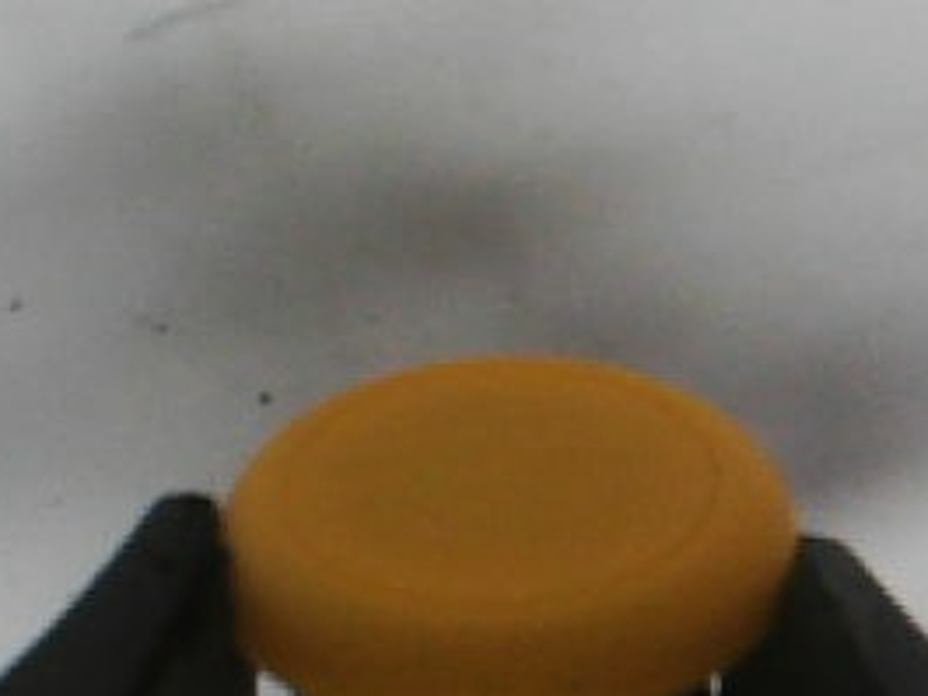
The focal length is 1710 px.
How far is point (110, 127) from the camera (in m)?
0.143
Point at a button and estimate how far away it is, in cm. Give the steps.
Position in the image: (495, 554)
Edges: (232, 561), (789, 561)
Size in the image = 789 - 232 = 557 px
True size ~ 3.6 cm
Depth = focal length * true size / size in the image = 1710 * 3.6 / 557 = 11.1 cm
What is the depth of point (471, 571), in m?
0.106
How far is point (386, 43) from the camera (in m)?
0.145
